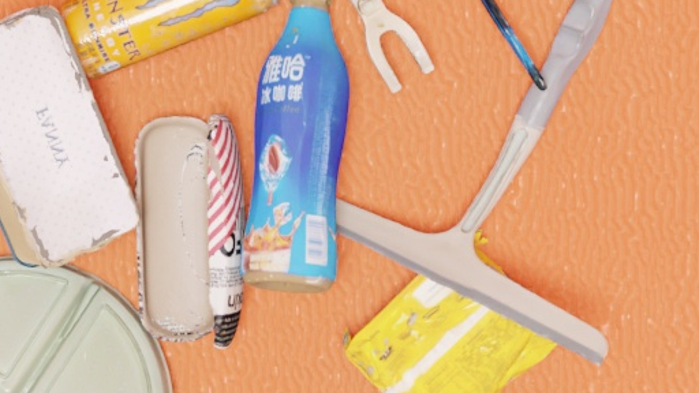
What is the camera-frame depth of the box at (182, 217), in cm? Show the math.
Edges: (185, 115), (192, 340)
Actual size parallel to the image plane ≈ 15.7 cm
Apparent size = sqrt((192 - 185)^2 + (340 - 115)^2) = 225 px
Focal length ≈ 1250 px
Depth = focal length * actual size / apparent size = 1250 * 15.7 / 225 = 87.2 cm
